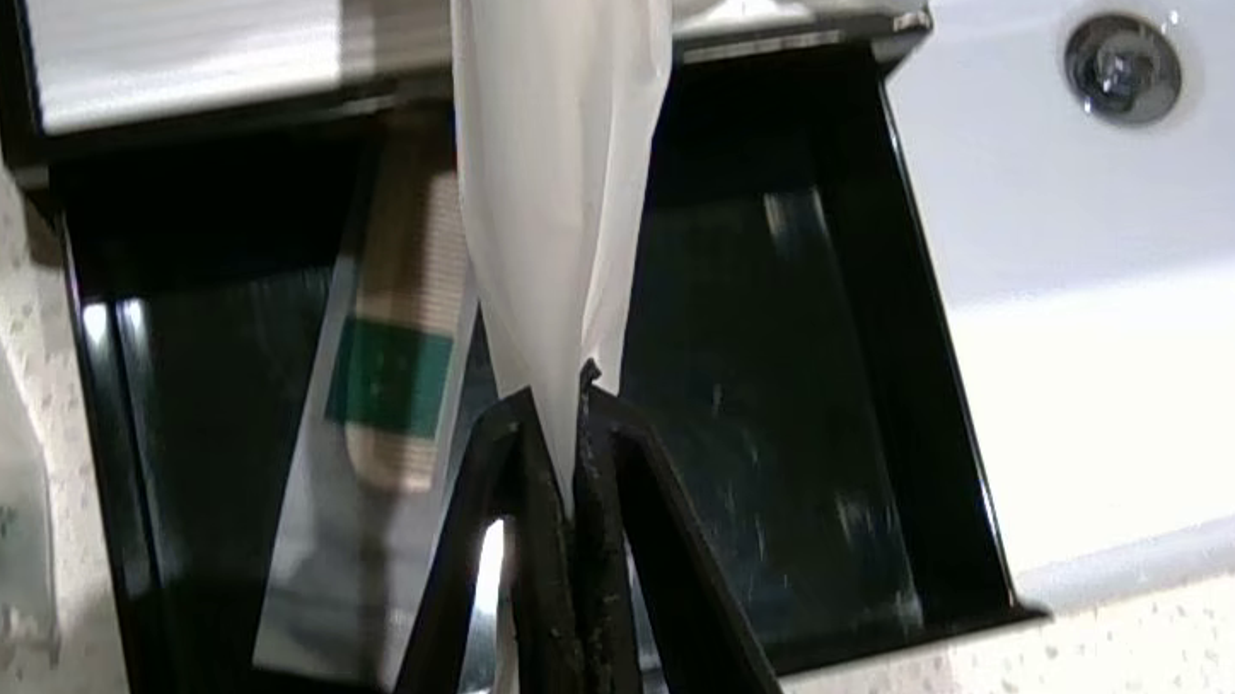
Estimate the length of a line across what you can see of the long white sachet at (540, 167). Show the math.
Actual size ≈ 2.3 cm
Edge pixels: (459, 170), (648, 164)
Size in pixels = √((648 − 459)² + (170 − 164)²) = 189 px
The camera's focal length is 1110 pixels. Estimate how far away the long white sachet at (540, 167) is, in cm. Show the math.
Depth = focal length × actual size / size in pixels = 1110 × 2.3 / 189 = 13.5 cm
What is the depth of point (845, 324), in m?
0.299
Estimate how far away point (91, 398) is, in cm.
24.6
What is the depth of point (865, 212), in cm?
28.6
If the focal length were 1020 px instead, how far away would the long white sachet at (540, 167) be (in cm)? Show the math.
Depth = focal length × actual size / size in pixels = 1020 × 2.3 / 189 = 12.4 cm
